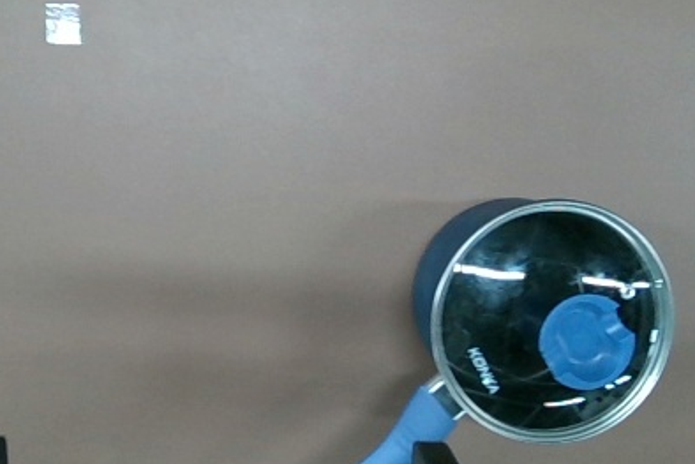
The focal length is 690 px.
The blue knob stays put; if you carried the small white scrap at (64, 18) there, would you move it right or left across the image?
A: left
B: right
B

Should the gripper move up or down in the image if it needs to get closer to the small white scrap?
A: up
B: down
A

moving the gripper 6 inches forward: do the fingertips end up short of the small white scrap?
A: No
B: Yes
B

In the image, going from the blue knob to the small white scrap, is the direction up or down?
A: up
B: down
A

